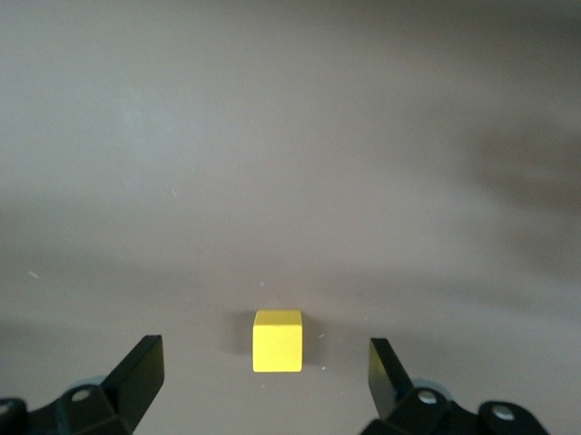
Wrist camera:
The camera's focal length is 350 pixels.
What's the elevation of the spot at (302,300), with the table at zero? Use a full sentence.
Relative to the table, the height of the spot at (302,300) is 0.0 cm.
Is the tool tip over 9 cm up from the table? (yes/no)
Yes
